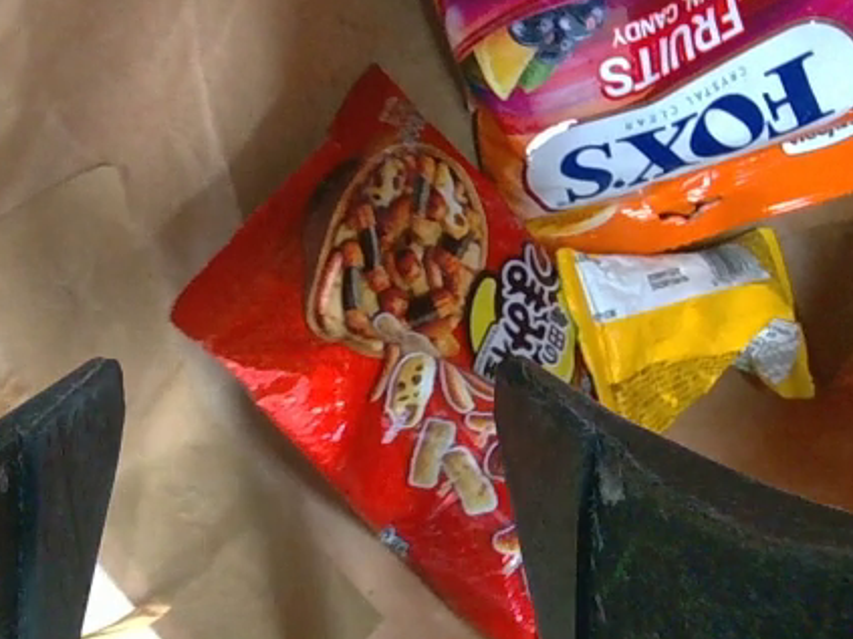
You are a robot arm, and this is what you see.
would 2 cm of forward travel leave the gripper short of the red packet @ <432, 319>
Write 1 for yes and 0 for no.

1

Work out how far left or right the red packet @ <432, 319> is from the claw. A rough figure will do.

Roughly 3 cm right.

